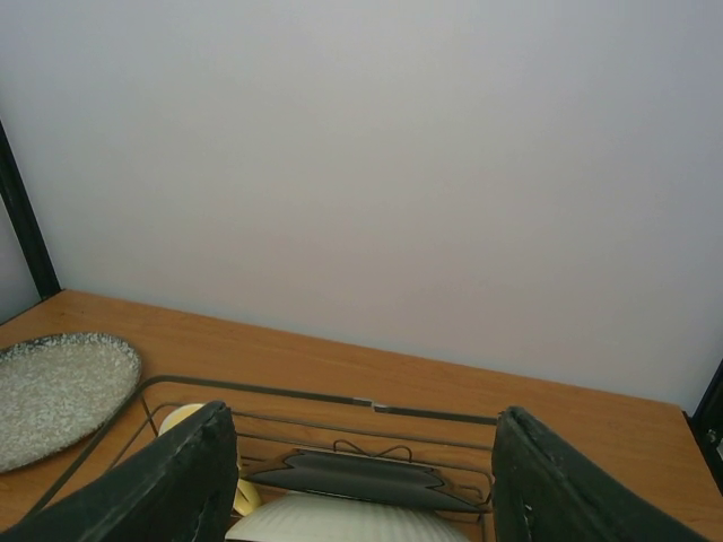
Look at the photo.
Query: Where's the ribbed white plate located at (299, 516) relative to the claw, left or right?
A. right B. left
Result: B. left
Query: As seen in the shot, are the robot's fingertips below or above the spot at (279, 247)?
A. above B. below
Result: B. below
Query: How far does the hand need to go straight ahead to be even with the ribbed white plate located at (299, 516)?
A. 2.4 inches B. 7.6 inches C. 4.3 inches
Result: C. 4.3 inches
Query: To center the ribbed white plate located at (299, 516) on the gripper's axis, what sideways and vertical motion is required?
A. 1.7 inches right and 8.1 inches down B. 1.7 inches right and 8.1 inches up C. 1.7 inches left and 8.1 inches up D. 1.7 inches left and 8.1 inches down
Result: D. 1.7 inches left and 8.1 inches down
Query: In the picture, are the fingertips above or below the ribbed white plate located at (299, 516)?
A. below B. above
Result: B. above
